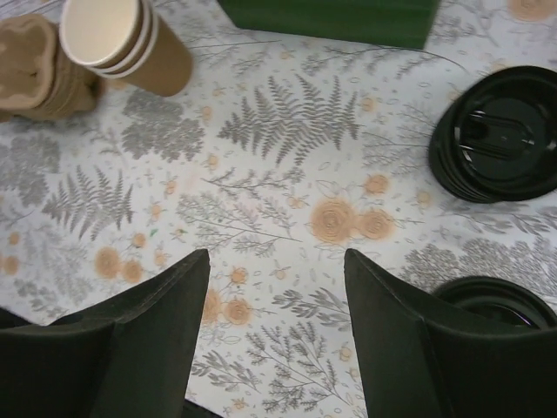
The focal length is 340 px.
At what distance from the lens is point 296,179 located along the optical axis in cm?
35.8

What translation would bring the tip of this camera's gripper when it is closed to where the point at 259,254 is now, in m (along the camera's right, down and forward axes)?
(-0.019, 0.026, 0.217)

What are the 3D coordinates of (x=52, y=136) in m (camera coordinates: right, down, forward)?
(-0.318, -0.108, 0.476)

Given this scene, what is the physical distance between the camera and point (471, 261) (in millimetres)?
302

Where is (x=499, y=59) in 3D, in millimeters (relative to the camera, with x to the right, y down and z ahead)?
(199, -138, 305)

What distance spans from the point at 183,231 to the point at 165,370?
314 millimetres

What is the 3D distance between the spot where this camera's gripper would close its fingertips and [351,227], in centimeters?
20.2

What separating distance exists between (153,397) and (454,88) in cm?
34.2

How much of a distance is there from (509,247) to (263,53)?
12.32 inches

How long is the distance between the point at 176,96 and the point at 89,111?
0.138m

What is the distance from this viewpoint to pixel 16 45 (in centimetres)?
41.1

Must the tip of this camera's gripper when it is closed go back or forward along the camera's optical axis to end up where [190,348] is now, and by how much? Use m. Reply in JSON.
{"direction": "back", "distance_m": 0.028}

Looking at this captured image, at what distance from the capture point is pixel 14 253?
0.485 m

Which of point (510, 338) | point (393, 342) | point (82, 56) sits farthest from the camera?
point (82, 56)

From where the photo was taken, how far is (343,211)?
0.341m

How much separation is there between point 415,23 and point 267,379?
14.36 inches

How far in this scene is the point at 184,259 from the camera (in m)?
0.131

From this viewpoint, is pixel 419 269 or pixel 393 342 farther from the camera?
pixel 419 269

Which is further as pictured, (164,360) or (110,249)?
(110,249)

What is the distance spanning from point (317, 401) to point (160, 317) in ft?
0.991

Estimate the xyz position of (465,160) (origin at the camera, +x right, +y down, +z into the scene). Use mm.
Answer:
(131, -37, 239)

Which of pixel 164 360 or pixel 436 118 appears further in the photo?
pixel 436 118

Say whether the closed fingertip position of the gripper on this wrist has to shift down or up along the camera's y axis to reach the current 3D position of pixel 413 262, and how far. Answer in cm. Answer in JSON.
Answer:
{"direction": "down", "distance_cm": 2.7}

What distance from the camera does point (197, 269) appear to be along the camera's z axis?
0.129 metres

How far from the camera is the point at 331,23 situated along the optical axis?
1.066 ft

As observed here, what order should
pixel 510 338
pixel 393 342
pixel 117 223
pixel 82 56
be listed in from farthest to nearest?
1. pixel 117 223
2. pixel 82 56
3. pixel 393 342
4. pixel 510 338

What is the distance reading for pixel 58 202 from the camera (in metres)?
0.463
